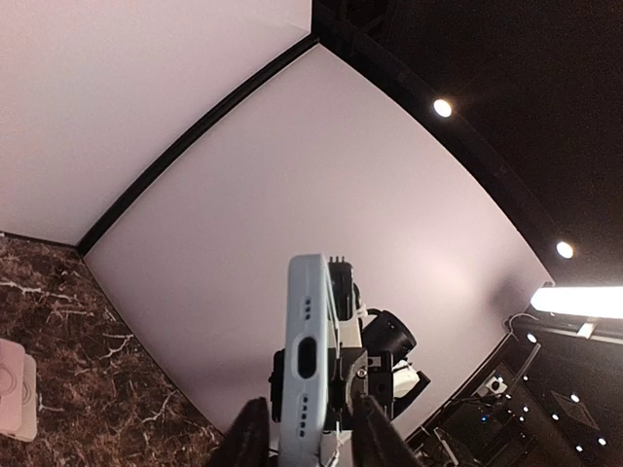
Ranking the point at x=482, y=402 and the point at x=404, y=97 by depth, the farther comes out as the point at x=404, y=97.
The point at x=429, y=113 is at a depth of two hundred seventy-one centimetres.
The z-distance from the camera to the point at x=360, y=24 is two hundred fifty-four centimetres.
Of the pair the point at x=49, y=362 and the point at x=63, y=208, the one farther out is the point at x=63, y=208.
The z-distance from the camera to the point at x=233, y=266 is eighty-three centimetres.
